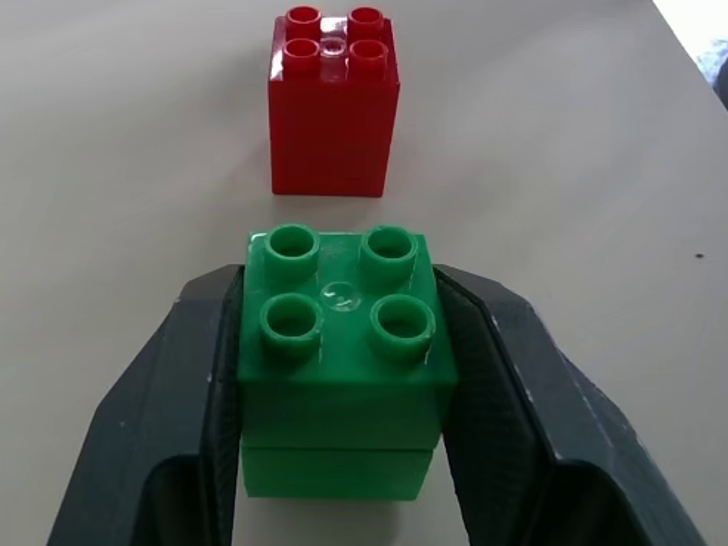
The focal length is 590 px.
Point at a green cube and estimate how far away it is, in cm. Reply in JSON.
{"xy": [335, 334], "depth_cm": 8.1}
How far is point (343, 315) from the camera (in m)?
0.084
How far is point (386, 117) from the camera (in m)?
0.148
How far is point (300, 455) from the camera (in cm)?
9.3
